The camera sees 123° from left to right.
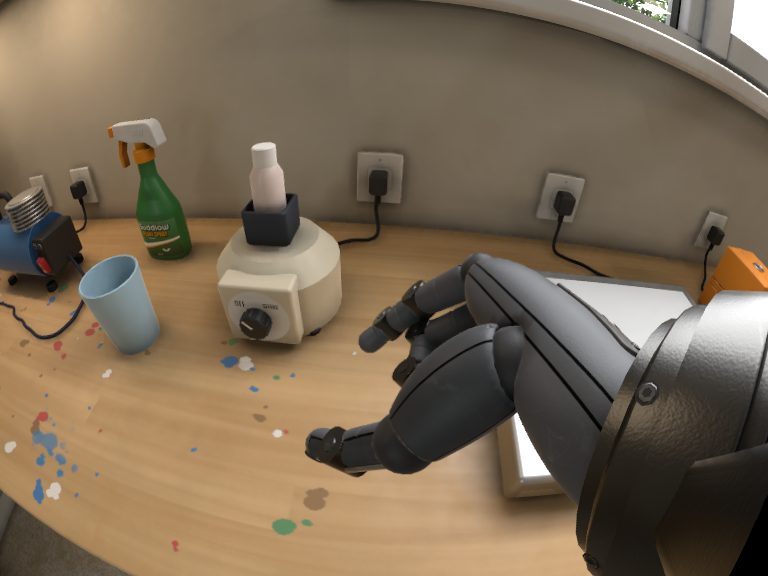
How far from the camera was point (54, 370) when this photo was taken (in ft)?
1.022

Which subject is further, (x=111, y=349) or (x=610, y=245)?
(x=610, y=245)

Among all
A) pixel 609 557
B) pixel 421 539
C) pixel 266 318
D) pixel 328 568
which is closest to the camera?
pixel 609 557

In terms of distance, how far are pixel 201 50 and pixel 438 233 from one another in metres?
0.489

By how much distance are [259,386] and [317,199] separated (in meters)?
0.343

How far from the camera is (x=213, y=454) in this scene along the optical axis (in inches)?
10.79

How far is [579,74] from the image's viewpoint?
1.330 ft

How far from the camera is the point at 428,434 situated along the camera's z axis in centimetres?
8.1

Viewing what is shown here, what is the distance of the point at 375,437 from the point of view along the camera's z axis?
0.306 ft

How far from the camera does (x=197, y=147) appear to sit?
0.520 meters

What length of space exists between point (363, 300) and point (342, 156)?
0.775ft

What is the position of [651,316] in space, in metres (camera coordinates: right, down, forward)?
(0.345, 0.037, 0.372)

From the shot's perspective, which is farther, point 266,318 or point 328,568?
point 266,318

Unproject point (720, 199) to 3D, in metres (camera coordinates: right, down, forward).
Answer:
(0.678, -0.178, 0.479)

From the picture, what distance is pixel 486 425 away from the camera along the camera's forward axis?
78mm

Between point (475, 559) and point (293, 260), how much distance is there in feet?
1.037

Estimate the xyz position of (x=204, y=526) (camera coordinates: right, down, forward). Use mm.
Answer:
(-146, 194, 221)

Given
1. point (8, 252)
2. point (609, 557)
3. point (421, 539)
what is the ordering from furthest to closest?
1. point (8, 252)
2. point (421, 539)
3. point (609, 557)

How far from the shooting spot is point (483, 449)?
0.964ft

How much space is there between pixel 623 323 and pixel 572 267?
18.3 cm

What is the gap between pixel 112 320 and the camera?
1.017ft

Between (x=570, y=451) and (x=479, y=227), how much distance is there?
0.564m

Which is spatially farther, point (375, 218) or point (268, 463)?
point (375, 218)
